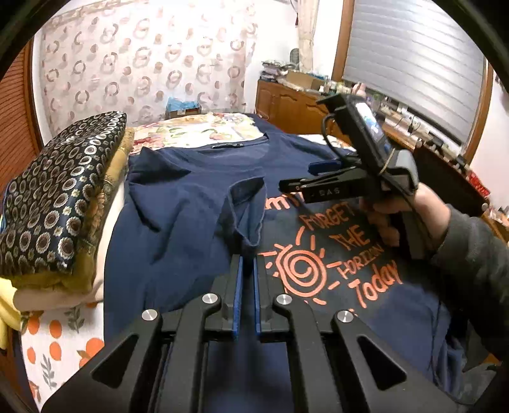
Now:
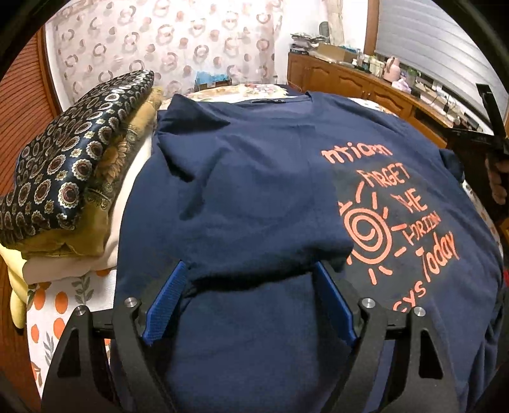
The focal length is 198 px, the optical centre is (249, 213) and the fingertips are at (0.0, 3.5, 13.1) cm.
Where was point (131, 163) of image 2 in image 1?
[108, 211]
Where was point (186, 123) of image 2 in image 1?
[152, 174]
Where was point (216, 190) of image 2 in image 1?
[178, 240]
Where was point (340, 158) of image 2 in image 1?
[286, 204]
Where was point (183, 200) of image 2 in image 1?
[152, 250]
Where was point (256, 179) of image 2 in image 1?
[211, 229]
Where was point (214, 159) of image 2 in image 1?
[176, 211]
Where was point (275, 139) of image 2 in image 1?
[229, 188]
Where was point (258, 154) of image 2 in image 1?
[213, 204]
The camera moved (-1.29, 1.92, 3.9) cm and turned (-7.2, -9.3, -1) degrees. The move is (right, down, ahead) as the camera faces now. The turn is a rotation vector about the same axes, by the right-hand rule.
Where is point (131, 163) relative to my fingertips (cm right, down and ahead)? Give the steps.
Match in image 1: (108, 211)
Lens distortion: too large to triangulate
Depth by eye ~ 15.4 cm
Right of the camera ~ -10.9 cm
Down from the camera ~ -4.6 cm
Offset = (right, down, depth) - fingertips = (-10.9, -4.6, 15.4) - (0.0, 3.5, 13.1) = (-10.9, -8.1, 2.3) cm
Between the fingers? no
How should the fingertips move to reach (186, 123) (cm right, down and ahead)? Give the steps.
Match in image 1: (152, 174)
Lens distortion: too large to triangulate
Depth by eye ~ 19.2 cm
Right of the camera ~ -6.9 cm
Down from the camera ~ -9.9 cm
Offset = (right, down, depth) - fingertips = (-6.9, -9.9, 19.2) - (0.0, 3.5, 13.1) = (-6.9, -13.4, 6.1) cm
Between the fingers? no
